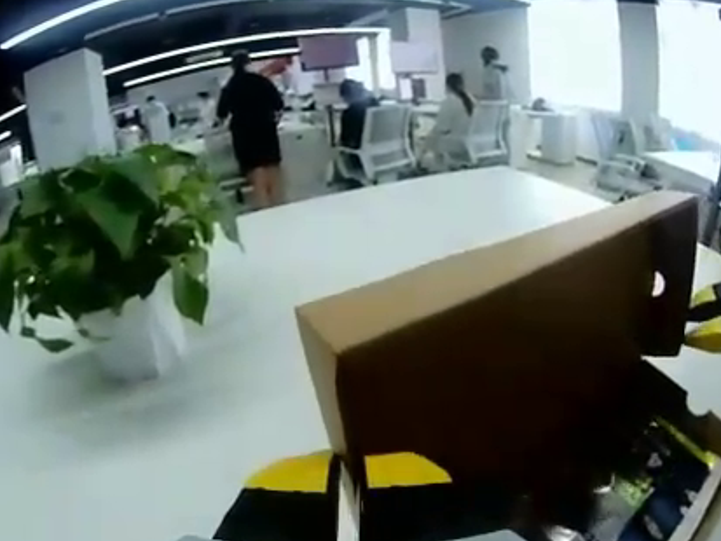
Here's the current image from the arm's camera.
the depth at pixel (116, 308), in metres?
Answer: 0.342 metres
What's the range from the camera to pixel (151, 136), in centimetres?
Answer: 447.6 centimetres
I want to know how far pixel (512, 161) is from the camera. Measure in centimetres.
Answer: 386.4 centimetres
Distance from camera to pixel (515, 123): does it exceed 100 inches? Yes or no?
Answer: yes
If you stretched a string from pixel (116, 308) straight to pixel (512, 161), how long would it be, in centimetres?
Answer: 426.1 centimetres
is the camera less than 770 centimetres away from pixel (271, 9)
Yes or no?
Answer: yes
